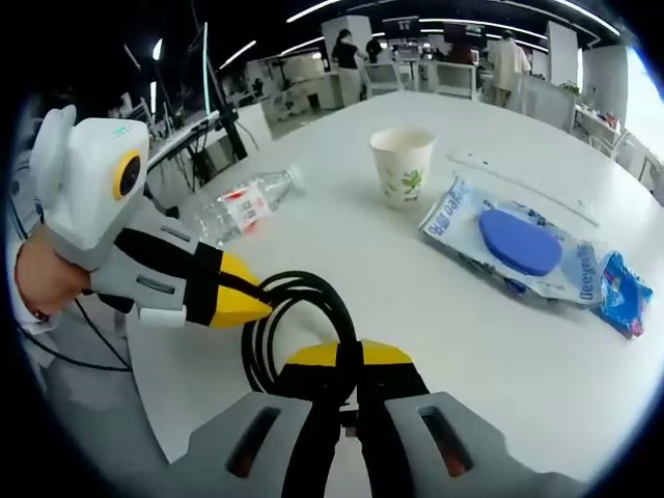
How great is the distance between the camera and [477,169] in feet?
0.946

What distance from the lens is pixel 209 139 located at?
154.9 centimetres

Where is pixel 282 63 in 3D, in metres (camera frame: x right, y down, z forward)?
(-1.419, -4.152, 3.712)

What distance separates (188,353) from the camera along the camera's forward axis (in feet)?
0.548

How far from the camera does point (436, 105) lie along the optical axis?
0.585 meters

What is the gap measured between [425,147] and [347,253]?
0.134 m

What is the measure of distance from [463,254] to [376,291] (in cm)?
9.0

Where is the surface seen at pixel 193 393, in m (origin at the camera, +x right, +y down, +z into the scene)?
(-0.145, 0.146, 0.135)

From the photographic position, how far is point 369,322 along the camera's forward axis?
0.556ft

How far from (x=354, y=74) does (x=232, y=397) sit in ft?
11.929

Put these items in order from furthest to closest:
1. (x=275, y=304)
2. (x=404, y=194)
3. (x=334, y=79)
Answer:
(x=334, y=79), (x=404, y=194), (x=275, y=304)

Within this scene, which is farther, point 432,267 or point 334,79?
point 334,79

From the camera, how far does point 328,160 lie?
384 millimetres

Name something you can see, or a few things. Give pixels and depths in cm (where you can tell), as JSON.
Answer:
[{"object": "plastic water bottle", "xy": [244, 208]}, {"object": "crumpled blue wrapper", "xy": [623, 296]}, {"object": "clear packet", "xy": [519, 244]}, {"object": "cable", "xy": [311, 280]}, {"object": "thin white strip", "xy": [529, 188], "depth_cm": 24.0}, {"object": "paper cup", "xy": [403, 164], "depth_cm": 20.3}]

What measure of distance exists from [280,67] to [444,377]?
5.761m

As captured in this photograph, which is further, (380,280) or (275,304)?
(380,280)

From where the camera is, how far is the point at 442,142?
0.368m

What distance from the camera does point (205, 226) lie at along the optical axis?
0.243 m
